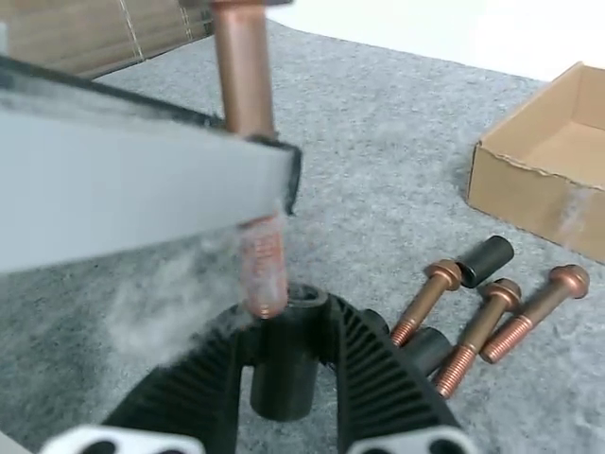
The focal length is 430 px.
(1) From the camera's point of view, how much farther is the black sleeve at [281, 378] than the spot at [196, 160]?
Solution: About 4.5 centimeters
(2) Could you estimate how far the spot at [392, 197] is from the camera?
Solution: About 32.1 centimeters
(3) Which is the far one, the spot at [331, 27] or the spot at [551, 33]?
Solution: The spot at [331, 27]
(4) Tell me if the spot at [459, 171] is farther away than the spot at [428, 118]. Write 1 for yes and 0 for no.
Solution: 0
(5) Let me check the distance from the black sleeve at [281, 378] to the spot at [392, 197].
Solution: About 22.8 centimeters
